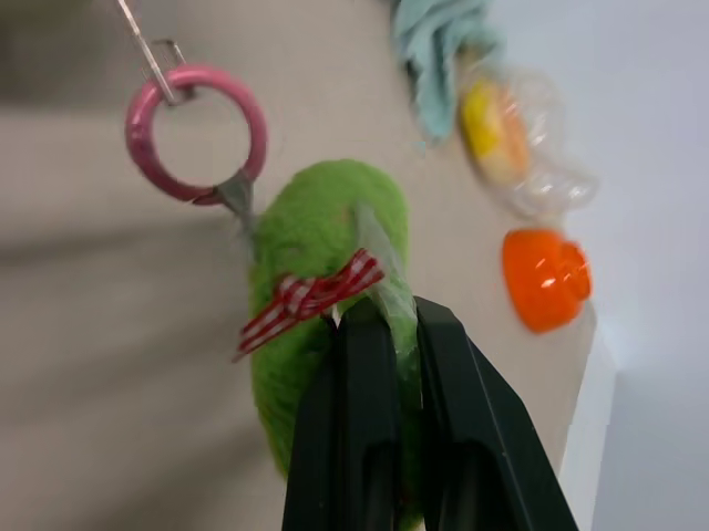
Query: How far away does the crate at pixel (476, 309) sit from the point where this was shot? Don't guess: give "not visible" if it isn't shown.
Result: not visible
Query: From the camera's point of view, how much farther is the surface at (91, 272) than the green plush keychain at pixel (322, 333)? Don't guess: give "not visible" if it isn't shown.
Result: 5.4 centimeters.
